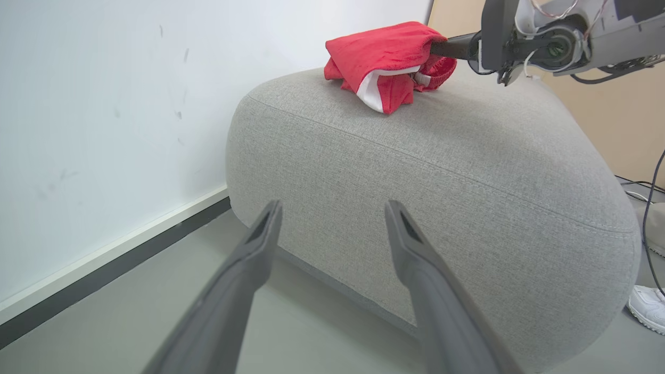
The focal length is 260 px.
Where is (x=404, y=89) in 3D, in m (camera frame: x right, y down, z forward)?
(0.088, -0.118, 0.316)

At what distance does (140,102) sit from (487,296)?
53.6 cm

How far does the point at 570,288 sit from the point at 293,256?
34.6 cm

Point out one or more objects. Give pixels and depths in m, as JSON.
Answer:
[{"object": "seat", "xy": [416, 173], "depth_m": 0.285}]

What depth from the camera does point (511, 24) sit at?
248 millimetres

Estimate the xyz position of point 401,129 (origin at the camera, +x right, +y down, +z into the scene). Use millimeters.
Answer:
(83, -69, 309)

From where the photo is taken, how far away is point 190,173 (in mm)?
506

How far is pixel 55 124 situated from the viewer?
0.308 meters

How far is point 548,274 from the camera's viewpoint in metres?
0.236

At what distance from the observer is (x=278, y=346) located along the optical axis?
38.6 cm

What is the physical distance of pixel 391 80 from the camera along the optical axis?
0.299 meters

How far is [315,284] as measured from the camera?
48.1 centimetres

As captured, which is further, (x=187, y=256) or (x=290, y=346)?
(x=187, y=256)

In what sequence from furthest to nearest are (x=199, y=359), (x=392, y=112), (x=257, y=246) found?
(x=392, y=112), (x=257, y=246), (x=199, y=359)

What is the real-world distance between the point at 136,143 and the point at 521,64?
53.0 cm

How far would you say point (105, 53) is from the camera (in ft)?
1.078

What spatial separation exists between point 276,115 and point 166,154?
240 mm
